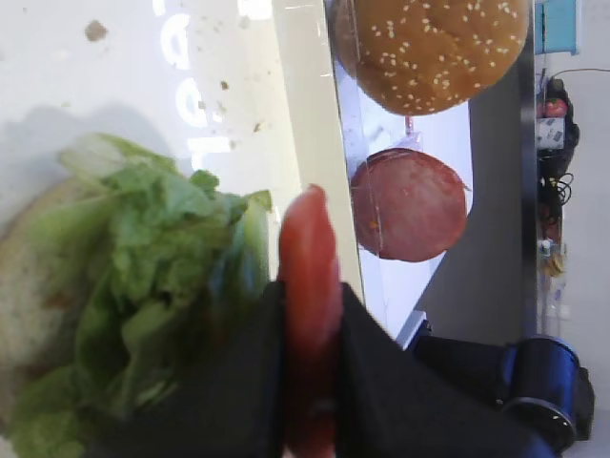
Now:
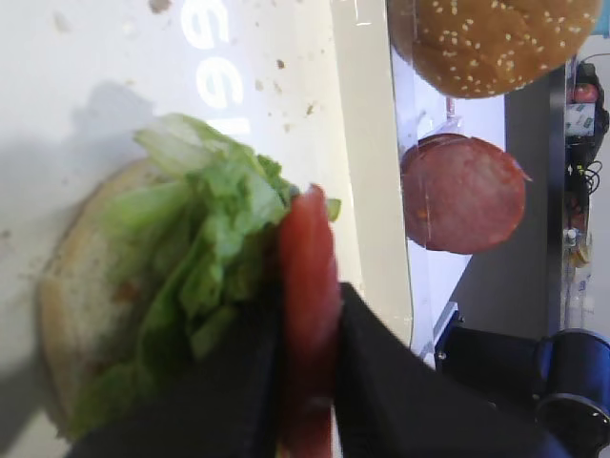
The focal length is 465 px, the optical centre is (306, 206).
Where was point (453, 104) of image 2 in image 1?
[411, 120]
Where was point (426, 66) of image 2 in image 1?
[371, 85]
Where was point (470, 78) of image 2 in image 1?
[411, 97]
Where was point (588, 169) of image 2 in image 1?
[560, 181]
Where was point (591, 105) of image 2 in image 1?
[561, 119]
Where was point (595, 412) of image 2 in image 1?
[555, 415]
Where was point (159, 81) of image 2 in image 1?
[96, 102]
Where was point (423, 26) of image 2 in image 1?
[365, 48]
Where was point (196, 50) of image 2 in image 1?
[135, 73]
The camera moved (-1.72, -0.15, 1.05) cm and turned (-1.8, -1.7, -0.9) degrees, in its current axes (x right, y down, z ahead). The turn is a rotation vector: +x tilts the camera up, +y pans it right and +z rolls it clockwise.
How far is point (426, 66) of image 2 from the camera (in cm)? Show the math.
Match in image 1: (371, 85)
Lens distortion: small
With the camera's turn undone = (371, 85) rotated by (1.8, 1.7, 0.9) degrees = (388, 70)
Disparity in x = 388 - 426 = -38 px
Pixels from centre = 388 - 306 = 82 px
Depth = (focal length * move right - pixels from centre * move ahead) / disparity = (465 * (-1.72) - 82 * 1.05) / (-38) = (-799.8 - 86.1) / (-38) = -885.9 / (-38) = 23.3 cm
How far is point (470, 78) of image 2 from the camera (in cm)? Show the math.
Match in image 1: (411, 97)
Lens distortion: small
With the camera's turn undone = (411, 97) rotated by (1.8, 1.7, 0.9) degrees = (428, 82)
Disparity in x = 428 - 470 = -42 px
Pixels from centre = 428 - 306 = 122 px
Depth = (focal length * move right - pixels from centre * move ahead) / disparity = (465 * (-1.72) - 122 * 1.05) / (-42) = (-799.8 - 128.1) / (-42) = -927.9 / (-42) = 22.1 cm
